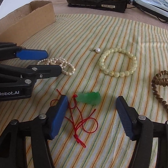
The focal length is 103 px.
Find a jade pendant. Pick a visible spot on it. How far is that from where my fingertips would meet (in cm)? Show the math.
Where the fingertips would meet: pixel (91, 98), depth: about 12.9 cm
Jade pendant: pixel (89, 98), depth: about 12.2 cm
Ahead = object depth - fingertip depth = 12.2 - 12.9 = -0.7 cm
Right of the fingertips: about -0.3 cm
Down from the fingertips: about -0.2 cm
Distance = sqrt(ahead^2 + right^2 + down^2) = sqrt((-0.7)^2 + (-0.3)^2 + (-0.2)^2) = 0.8 cm
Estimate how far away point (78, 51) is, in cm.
17.4
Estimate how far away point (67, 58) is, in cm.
16.5
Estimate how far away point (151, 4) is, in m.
0.383
